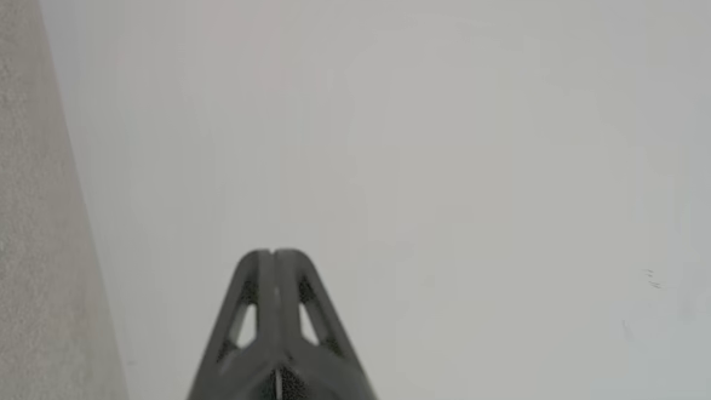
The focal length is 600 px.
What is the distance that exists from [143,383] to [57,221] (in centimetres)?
54.0

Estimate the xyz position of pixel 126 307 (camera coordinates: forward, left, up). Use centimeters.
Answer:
(73.4, 28.9, -13.5)

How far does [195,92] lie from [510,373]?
525mm

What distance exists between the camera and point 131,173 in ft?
2.048

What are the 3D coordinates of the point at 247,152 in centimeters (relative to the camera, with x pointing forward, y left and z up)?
(61.0, 11.2, 5.1)

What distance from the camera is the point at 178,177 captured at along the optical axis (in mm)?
627

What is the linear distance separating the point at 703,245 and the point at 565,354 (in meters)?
0.204

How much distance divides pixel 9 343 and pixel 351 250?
43.2cm

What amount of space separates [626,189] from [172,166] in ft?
1.525

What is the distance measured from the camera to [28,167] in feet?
0.995

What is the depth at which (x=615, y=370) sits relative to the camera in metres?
0.787

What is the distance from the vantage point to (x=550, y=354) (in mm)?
771

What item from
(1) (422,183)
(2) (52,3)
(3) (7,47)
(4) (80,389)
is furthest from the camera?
(1) (422,183)

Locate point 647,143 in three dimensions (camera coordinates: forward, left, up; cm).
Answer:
(60.4, -27.6, 5.5)

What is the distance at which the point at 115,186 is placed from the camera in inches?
24.87

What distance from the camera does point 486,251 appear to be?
68.1 centimetres

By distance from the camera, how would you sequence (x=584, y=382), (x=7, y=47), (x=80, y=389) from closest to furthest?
(x=7, y=47) → (x=80, y=389) → (x=584, y=382)

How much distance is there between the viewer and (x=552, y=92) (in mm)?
576

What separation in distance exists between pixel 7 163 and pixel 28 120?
0.035 metres

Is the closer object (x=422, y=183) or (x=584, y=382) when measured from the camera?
(x=422, y=183)

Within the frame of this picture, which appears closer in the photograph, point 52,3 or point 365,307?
point 52,3

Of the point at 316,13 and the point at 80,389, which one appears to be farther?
the point at 316,13

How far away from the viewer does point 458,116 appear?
590mm
